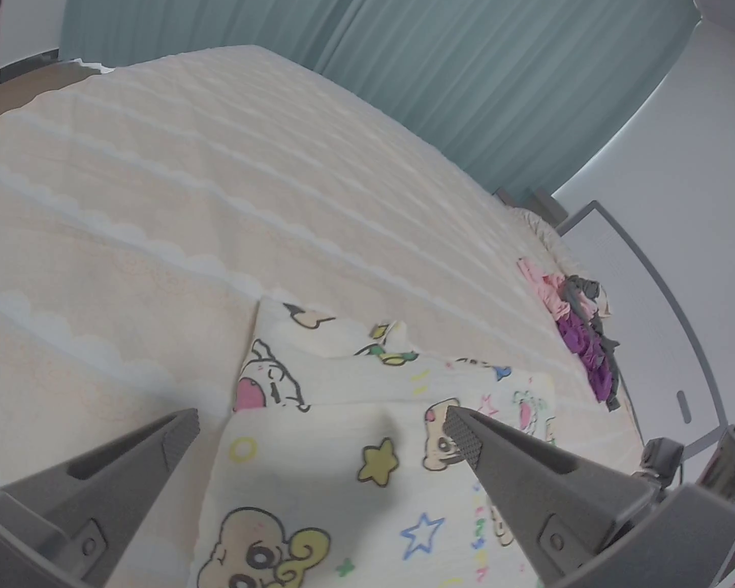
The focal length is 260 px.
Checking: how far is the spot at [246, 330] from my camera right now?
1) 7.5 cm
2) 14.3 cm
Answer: 2
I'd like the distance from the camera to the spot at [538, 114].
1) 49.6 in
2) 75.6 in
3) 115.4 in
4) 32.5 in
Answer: 1
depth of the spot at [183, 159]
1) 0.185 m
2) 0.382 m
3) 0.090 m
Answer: 1
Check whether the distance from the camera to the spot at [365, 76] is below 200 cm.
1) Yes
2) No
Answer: 1
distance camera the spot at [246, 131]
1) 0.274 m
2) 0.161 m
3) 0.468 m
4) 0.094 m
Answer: 1
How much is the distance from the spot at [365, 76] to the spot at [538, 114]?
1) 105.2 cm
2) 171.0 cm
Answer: 1
